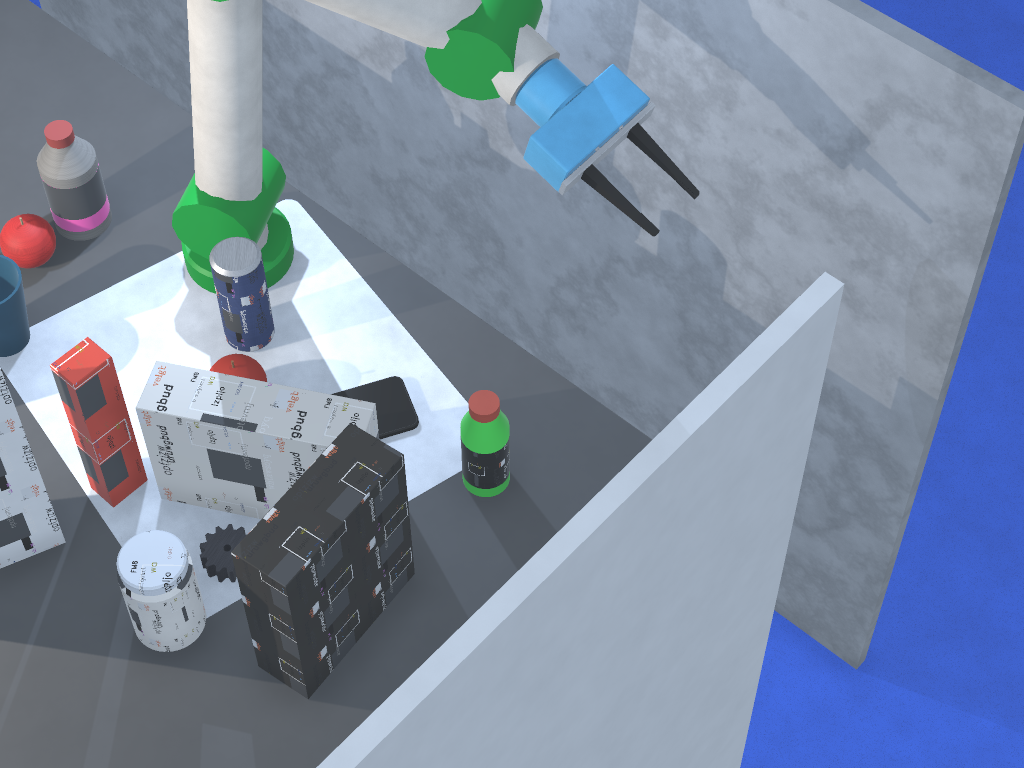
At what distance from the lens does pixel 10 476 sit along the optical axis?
1767 mm

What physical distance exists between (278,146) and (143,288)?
76.8 centimetres

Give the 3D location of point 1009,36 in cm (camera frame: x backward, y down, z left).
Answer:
(-331.0, -60.7, -86.8)

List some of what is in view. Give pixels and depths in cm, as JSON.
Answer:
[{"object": "jar", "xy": [161, 590], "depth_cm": 172.0}, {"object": "gear", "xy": [220, 552], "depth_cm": 185.2}]

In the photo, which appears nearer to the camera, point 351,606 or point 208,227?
point 351,606

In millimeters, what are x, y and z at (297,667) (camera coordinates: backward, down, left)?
(-1736, 260, 196)

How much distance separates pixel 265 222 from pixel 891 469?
78.4 cm

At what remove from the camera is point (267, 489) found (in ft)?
6.063

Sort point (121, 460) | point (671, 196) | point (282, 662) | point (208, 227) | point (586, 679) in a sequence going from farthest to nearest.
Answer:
point (671, 196) > point (208, 227) > point (121, 460) > point (282, 662) > point (586, 679)

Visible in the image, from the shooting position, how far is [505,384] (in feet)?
6.550

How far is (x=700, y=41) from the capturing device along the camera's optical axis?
6.466 feet

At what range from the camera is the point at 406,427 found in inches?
76.96

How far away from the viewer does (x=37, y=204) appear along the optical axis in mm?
2149

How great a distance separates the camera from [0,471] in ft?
5.757

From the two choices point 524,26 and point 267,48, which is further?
point 267,48

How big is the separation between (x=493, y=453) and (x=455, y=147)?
70.6 centimetres

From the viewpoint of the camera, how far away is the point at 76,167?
203.6 cm

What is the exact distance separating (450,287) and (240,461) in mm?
927
